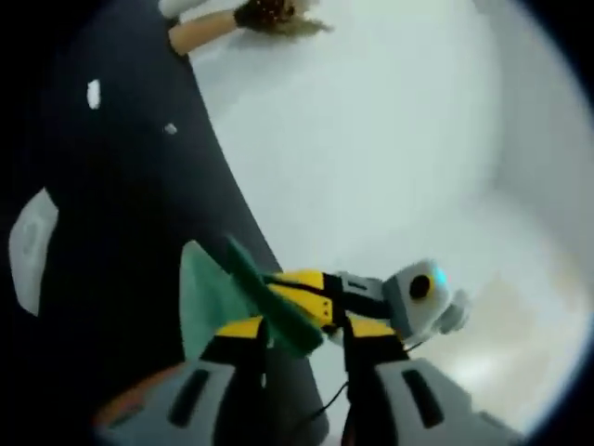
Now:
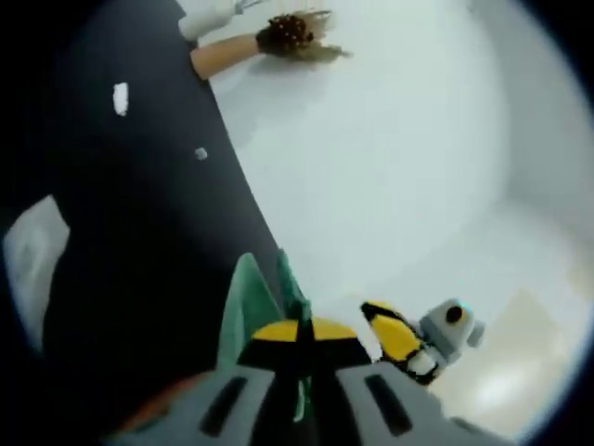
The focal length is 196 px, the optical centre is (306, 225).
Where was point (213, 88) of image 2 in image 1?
[192, 62]
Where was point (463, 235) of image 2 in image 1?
[443, 215]
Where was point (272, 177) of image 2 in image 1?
[248, 147]
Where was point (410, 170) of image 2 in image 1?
[390, 146]
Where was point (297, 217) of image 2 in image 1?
[272, 187]
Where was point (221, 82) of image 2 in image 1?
[200, 55]
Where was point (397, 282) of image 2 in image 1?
[373, 256]
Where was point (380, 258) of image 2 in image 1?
[356, 231]
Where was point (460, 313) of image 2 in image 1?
moved
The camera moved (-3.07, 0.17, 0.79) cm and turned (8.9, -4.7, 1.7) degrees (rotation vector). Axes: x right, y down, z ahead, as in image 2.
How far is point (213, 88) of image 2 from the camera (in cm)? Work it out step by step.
In image 1: (192, 62)
Lens distortion: too large to triangulate
Depth ≈ 38.6 cm
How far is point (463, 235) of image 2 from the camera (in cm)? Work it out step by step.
In image 1: (443, 215)
Lens distortion: too large to triangulate
Depth ≈ 79.1 cm
